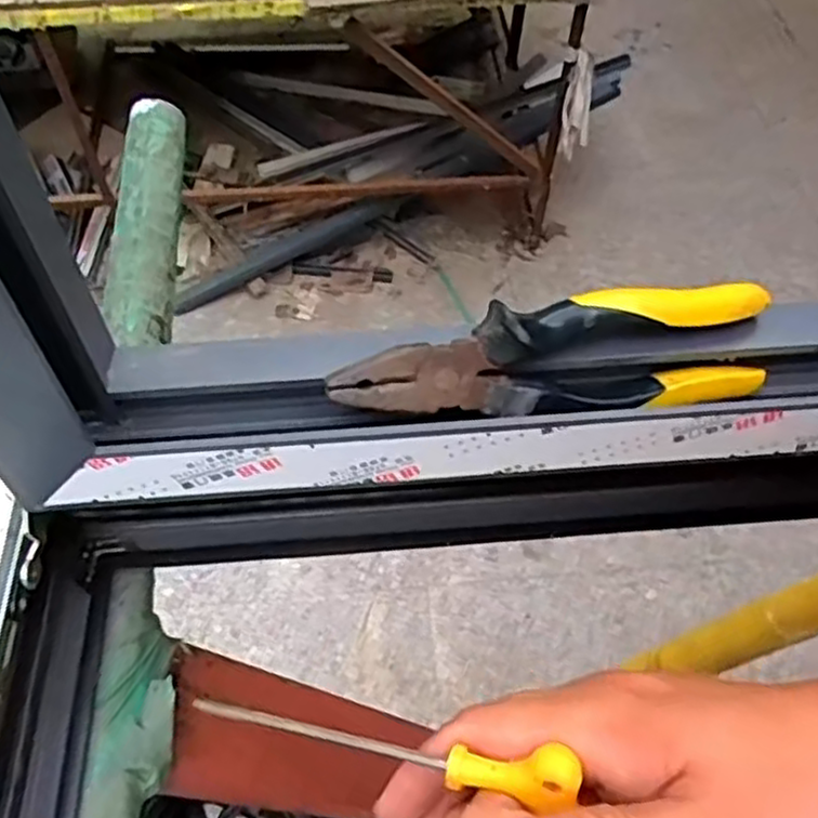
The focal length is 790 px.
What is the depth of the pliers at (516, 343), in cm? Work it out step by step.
Edges: (329, 397), (766, 371)
Actual size parallel to the image plane ~ 19.4 cm
Size in the image = sqrt((766 - 329)**2 + (397 - 371)**2) = 438 px
Depth = focal length * actual size / size in the image = 790 * 19.4 / 438 = 35.0 cm
